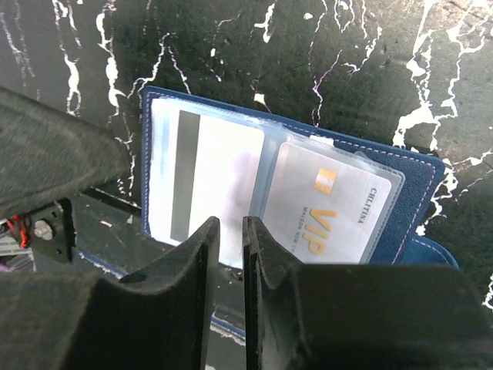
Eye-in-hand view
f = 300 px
**Find: distance between gripper tips and the card holder seen at (424, 169). Use cm. Just the number.**
9.2

